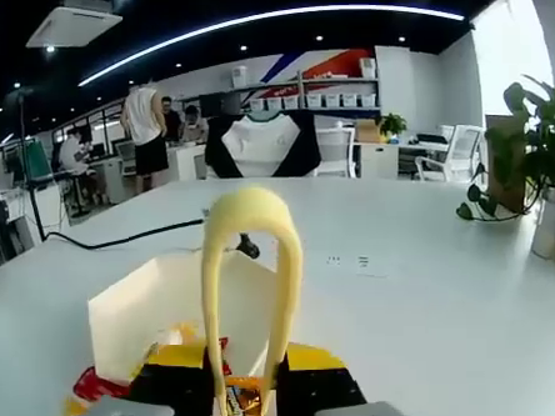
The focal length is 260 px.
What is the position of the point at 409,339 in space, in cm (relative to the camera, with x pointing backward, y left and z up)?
(-20.0, -12.6, -11.7)

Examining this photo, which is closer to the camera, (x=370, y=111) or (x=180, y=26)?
(x=180, y=26)

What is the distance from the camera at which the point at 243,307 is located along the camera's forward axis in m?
0.255

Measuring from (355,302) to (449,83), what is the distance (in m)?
4.895

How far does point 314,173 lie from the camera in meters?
0.962

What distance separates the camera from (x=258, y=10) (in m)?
3.018

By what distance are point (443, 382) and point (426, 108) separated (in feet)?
16.062

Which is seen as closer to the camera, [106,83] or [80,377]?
[80,377]

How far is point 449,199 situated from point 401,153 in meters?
2.154

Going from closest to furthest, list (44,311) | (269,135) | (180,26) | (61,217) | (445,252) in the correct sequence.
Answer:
(44,311) < (445,252) < (269,135) < (61,217) < (180,26)

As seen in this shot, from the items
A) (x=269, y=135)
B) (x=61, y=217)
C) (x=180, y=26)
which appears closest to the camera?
(x=269, y=135)

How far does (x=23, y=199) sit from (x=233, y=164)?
1.610 metres

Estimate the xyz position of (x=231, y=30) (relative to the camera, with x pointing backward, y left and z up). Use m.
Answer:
(-3.863, 0.701, 3.181)

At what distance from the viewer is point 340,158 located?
2.181 meters

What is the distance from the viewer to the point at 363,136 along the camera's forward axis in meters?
2.502

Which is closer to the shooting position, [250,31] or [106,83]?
[250,31]

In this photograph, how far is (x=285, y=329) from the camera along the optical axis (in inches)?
2.89

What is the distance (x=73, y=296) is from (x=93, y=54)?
15.713 feet

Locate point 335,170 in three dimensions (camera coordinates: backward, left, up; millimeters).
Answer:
(-2218, -503, 324)

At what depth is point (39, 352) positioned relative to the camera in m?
0.158

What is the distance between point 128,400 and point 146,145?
3032 millimetres

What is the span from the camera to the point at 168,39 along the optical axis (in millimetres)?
3223

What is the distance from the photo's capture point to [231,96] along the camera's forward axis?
358.7 cm
